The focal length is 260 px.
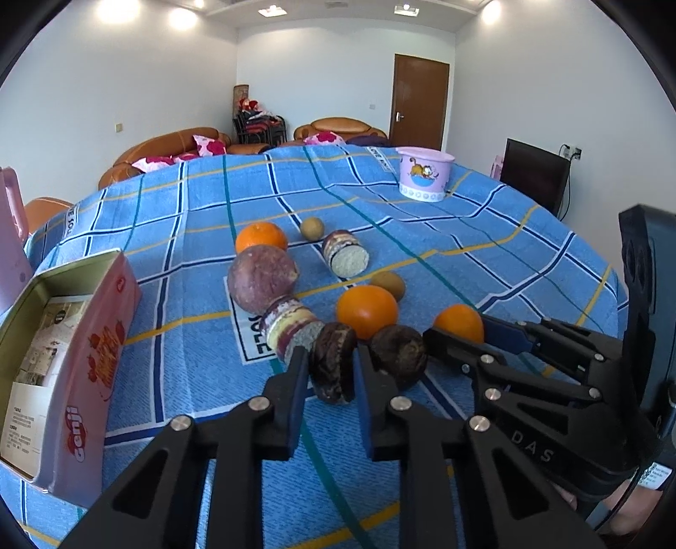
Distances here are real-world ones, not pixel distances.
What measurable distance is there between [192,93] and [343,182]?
354.1 centimetres

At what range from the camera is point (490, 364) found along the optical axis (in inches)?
3.96

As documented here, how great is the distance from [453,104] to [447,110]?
0.479ft

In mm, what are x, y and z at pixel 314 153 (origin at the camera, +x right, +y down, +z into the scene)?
(-42, -229, 449)

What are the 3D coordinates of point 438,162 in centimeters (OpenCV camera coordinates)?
(16.2, -18.2, 37.0)

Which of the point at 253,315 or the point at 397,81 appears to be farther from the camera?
the point at 397,81

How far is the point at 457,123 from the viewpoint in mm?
3187

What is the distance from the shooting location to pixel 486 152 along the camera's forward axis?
2690 mm

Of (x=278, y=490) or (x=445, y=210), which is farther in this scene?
(x=445, y=210)

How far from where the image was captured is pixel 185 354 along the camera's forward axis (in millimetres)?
138

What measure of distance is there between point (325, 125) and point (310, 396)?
12.913ft

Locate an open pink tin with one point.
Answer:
(62, 363)

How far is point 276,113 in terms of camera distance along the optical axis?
356.1 cm

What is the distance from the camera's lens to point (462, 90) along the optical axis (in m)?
2.840

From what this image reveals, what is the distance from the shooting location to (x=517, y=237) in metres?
0.314

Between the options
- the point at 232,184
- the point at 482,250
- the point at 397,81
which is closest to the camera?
the point at 482,250

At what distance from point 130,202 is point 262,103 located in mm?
4258

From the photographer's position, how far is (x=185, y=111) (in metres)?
2.386
